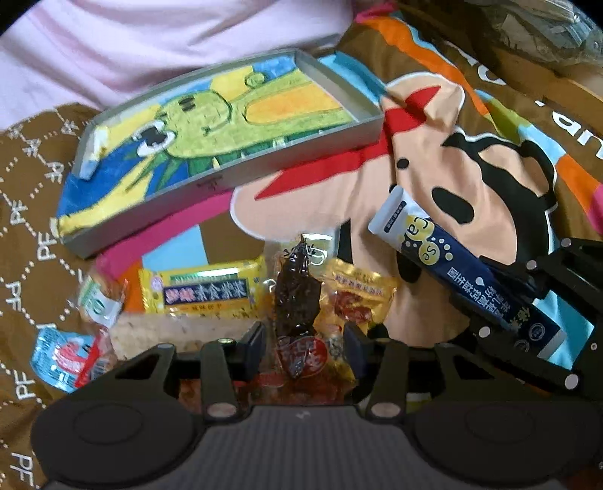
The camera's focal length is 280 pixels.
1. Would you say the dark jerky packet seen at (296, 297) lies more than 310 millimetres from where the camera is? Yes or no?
no
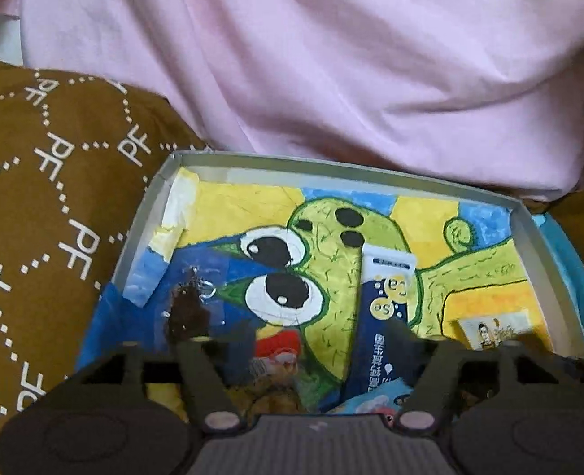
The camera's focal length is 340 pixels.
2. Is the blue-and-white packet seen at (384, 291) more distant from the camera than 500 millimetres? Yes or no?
no
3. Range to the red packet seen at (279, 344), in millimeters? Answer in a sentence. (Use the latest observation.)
The distance from the camera to the red packet seen at (279, 344) comes out to 211 millimetres.
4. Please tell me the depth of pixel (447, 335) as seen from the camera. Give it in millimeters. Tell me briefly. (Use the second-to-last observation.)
Pixel (447, 335) sits 183 millimetres from the camera.
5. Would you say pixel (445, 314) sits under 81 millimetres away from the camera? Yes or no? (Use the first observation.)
no
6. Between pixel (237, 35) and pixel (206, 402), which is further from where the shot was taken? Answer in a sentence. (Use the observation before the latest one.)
Ranking pixel (206, 402) and pixel (237, 35) by depth, the farther comes out as pixel (237, 35).
